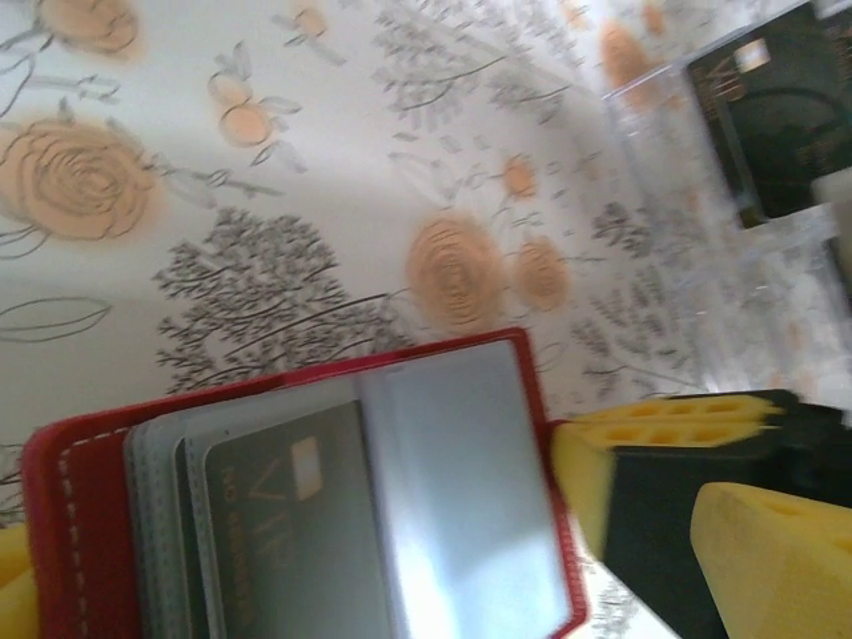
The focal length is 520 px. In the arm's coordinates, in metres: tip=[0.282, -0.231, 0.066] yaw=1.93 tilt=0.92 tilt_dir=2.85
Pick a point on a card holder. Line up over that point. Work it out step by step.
Card holder: at (79, 533)
Going straight down, the gripper lands at: (340, 495)
Gap right in the image ≈ -0.053 m
Gap up in the image ≈ 0.000 m
Image right, in the arm's axes = (cos(yaw), sin(yaw)) = (cos(1.93), sin(1.93)) = (-0.352, 0.936)
Image up, in the arm's axes = (-sin(yaw), cos(yaw)) = (-0.936, -0.352)
Move = gap right × image right + gap up × image up = -0.053 × (-0.352, 0.936) + 0.000 × (-0.936, -0.352) = (0.019, -0.050) m
Goal = tip + move = (0.282, -0.231) + (0.019, -0.050) = (0.301, -0.281) m
Distance to move = √(0.019² + (-0.050)²) = 0.053 m
Lined up before the move (within 0.02 m)? 0.053 ≥ 0.02, so no
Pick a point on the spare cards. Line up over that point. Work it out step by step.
Spare cards: at (779, 113)
Going straight down, the gripper lands at: (340, 495)
Gap right in the image ≈ 0.191 m
Gap up in the image ≈ 0.156 m
Image right, in the arm's axes = (cos(yaw), sin(yaw)) = (cos(1.93), sin(1.93)) = (-0.352, 0.936)
Image up, in the arm's axes = (-sin(yaw), cos(yaw)) = (-0.936, -0.352)
Move = gap right × image right + gap up × image up = 0.191 × (-0.352, 0.936) + 0.156 × (-0.936, -0.352) = (-0.213, 0.124) m
Goal = tip + move = (0.282, -0.231) + (-0.213, 0.124) = (0.069, -0.107) m
Distance to move = √((-0.213)² + 0.124²) = 0.246 m
Lined up before the move (within 0.02 m)? 0.246 ≥ 0.02, so no
